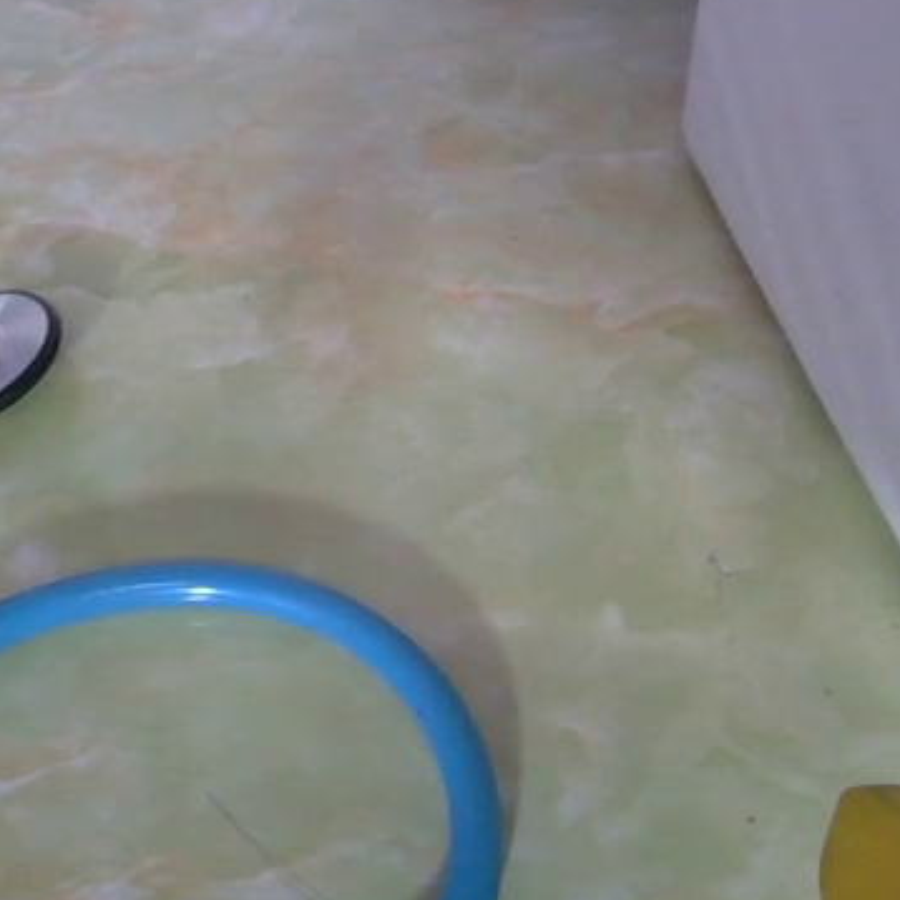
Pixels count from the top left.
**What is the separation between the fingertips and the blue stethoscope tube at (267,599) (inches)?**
3.7 in

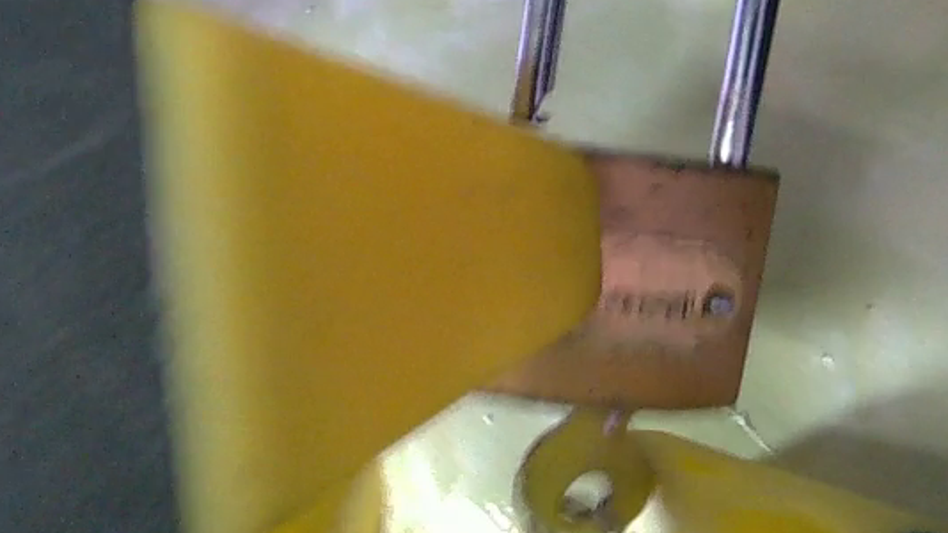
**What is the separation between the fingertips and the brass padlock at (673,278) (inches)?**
1.6 in

